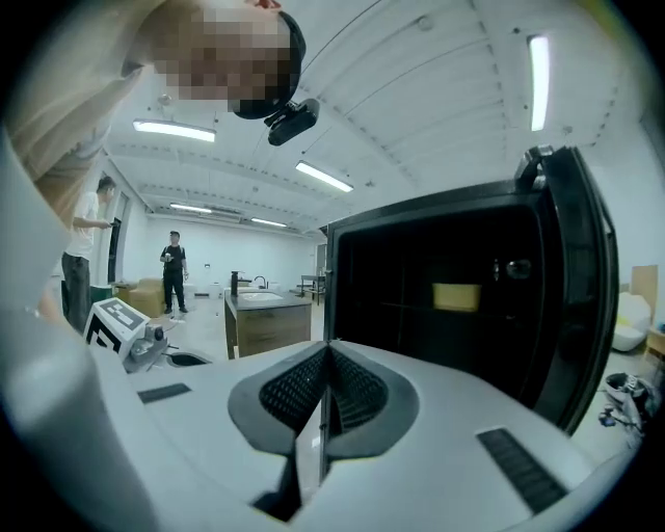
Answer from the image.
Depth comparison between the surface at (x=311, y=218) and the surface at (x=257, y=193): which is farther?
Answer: the surface at (x=311, y=218)
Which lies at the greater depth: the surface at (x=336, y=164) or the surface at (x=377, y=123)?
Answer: the surface at (x=336, y=164)
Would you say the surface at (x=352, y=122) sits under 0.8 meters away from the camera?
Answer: no
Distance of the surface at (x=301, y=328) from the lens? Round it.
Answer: 1.0 meters
